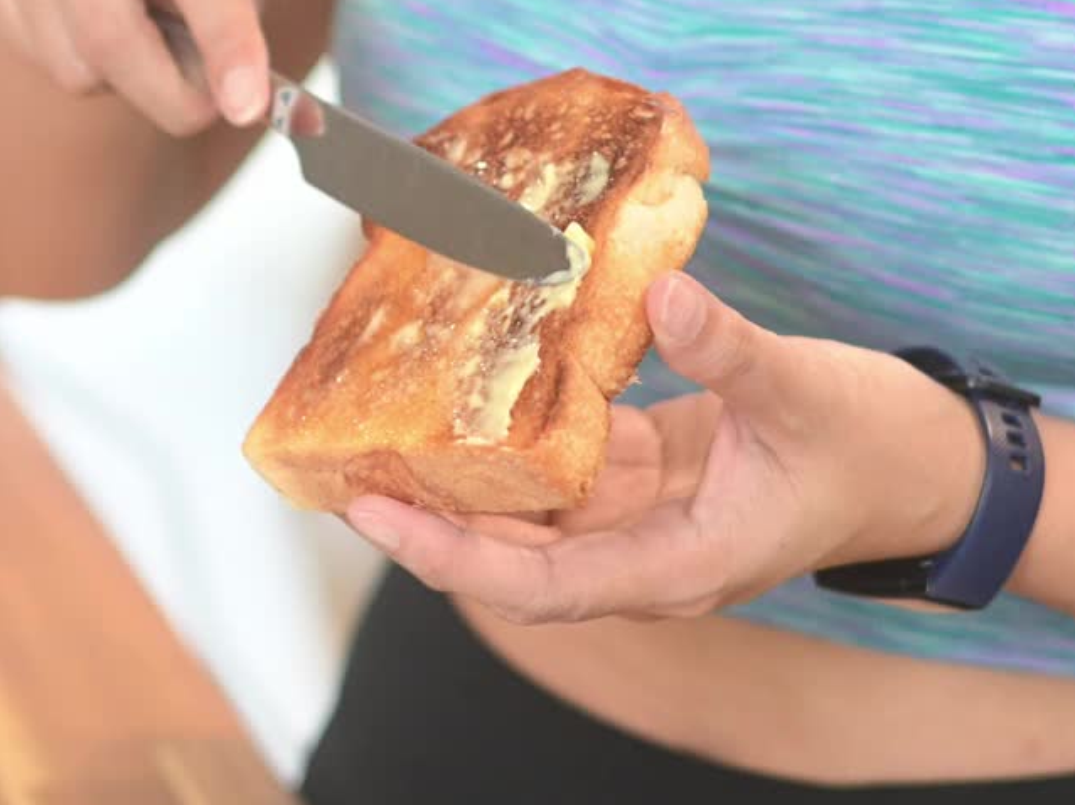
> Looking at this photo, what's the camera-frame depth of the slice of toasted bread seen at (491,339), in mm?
775 mm
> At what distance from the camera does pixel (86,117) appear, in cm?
98.3 cm
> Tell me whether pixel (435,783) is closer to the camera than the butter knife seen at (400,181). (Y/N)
N
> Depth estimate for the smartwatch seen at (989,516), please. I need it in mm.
765 mm
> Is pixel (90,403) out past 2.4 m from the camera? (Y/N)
N
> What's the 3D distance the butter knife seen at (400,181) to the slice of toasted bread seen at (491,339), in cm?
4.8 cm
